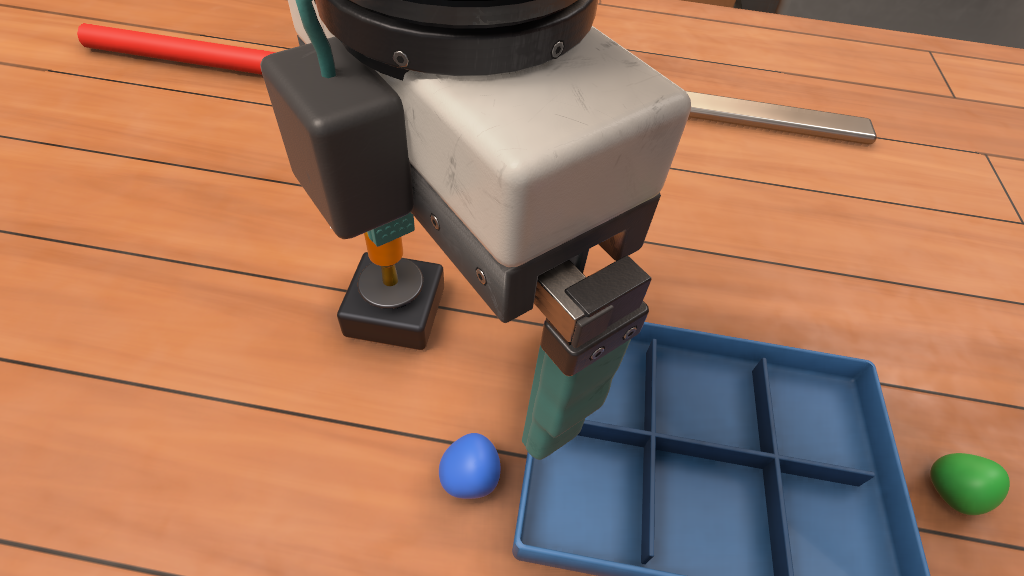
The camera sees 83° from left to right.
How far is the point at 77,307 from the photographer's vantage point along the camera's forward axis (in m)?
0.403

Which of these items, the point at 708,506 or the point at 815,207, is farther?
the point at 815,207

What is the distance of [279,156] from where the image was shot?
51.3cm

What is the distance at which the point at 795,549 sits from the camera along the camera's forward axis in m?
0.329

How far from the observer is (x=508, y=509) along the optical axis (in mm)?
337

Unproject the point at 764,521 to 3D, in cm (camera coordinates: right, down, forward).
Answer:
(14.8, 13.7, 33.8)

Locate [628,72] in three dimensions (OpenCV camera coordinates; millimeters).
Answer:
(24, -45, 121)

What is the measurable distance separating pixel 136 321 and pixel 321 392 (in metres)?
0.145

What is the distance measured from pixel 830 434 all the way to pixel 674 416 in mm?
102

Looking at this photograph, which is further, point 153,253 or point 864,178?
point 864,178

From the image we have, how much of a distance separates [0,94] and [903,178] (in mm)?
858

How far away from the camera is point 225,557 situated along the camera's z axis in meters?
0.312

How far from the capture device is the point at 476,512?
1.098 feet

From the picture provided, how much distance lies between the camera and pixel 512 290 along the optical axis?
12.7cm

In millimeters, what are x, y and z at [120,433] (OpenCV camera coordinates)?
(-238, 88, 350)

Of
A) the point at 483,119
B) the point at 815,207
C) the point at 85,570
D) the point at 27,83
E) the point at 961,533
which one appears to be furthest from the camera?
the point at 27,83

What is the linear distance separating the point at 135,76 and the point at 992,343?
0.790 m

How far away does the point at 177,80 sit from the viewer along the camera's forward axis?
0.572 meters

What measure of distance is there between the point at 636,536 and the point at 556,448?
0.534 feet

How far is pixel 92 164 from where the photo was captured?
49.1 centimetres

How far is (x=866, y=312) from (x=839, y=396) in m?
0.091

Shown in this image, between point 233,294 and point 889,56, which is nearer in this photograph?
point 233,294

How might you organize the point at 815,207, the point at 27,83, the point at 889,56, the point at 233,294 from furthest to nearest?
the point at 889,56, the point at 27,83, the point at 815,207, the point at 233,294
